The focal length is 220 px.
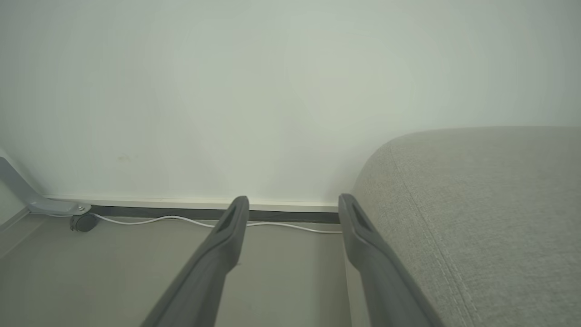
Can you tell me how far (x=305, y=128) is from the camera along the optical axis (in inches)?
19.15

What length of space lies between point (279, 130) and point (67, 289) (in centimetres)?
64.1

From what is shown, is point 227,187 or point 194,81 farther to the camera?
point 227,187

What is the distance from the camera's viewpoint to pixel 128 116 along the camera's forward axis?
0.51 m

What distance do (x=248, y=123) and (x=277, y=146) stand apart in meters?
0.08

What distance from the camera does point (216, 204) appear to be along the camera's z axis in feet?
2.12

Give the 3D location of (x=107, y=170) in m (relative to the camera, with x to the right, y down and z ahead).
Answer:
(-0.508, -0.026, 0.615)

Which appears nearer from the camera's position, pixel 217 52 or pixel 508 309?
pixel 508 309

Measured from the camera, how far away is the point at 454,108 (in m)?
0.43

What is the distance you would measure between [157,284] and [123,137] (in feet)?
1.20

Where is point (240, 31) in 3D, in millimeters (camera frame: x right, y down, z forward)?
(-84, -259, 385)

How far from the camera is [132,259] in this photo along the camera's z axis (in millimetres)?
581

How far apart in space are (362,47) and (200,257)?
43.0cm

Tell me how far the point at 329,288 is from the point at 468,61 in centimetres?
51.5

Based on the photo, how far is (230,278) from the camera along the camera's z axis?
526mm

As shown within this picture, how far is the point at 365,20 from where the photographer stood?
35.7 cm

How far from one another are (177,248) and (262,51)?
53.0 centimetres

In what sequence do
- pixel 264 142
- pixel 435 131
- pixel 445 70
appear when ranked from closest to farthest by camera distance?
pixel 435 131
pixel 445 70
pixel 264 142

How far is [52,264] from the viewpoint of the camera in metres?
0.58

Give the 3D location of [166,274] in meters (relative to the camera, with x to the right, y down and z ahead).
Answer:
(-0.301, 0.232, 0.542)

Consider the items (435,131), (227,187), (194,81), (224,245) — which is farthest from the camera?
(227,187)

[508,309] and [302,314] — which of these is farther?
[302,314]

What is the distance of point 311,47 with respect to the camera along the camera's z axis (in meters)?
0.39
